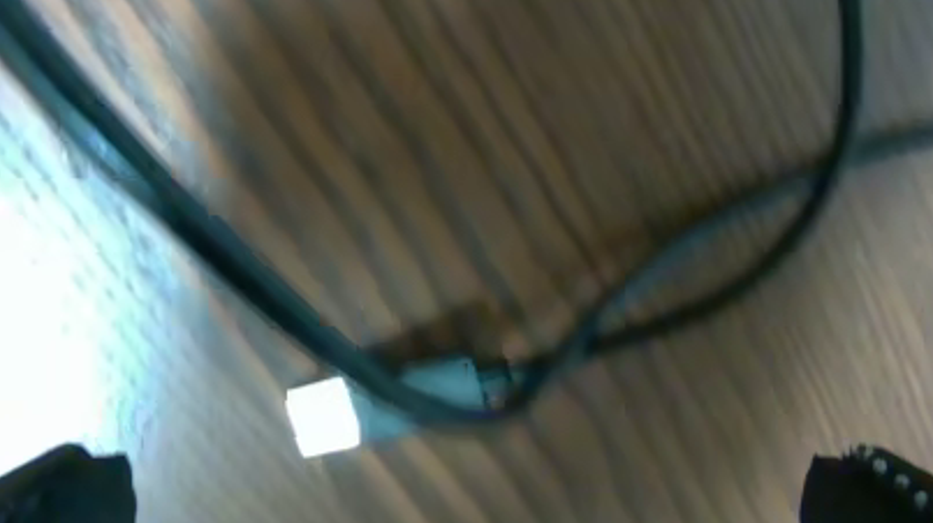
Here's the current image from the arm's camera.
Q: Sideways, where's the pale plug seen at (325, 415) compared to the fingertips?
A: 1.2 in to the left
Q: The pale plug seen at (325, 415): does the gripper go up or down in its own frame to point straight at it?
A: down
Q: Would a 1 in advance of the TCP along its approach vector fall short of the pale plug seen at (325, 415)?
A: yes
